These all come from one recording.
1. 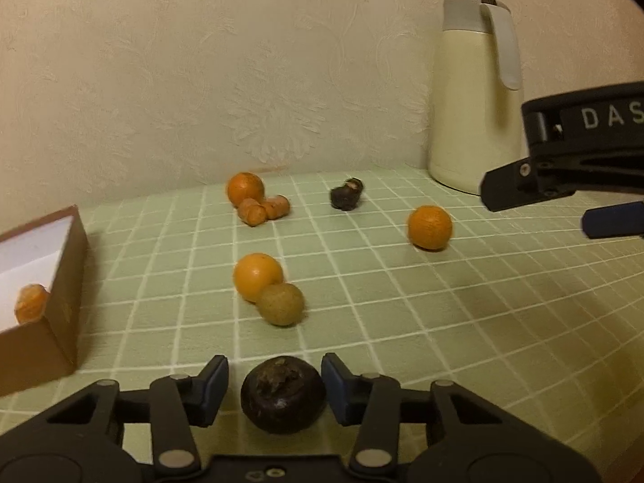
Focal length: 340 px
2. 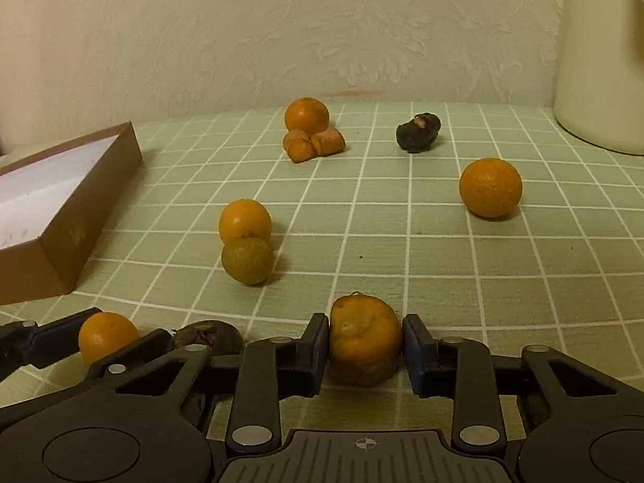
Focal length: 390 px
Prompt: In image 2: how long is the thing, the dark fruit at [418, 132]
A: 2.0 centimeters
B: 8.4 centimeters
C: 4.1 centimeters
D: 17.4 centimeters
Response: C

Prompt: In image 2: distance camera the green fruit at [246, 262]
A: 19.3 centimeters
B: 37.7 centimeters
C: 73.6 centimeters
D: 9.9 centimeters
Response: A

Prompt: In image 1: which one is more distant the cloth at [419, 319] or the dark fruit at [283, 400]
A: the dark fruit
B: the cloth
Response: B

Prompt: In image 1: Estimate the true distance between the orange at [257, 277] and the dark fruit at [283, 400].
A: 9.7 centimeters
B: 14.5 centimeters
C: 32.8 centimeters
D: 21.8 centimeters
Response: A

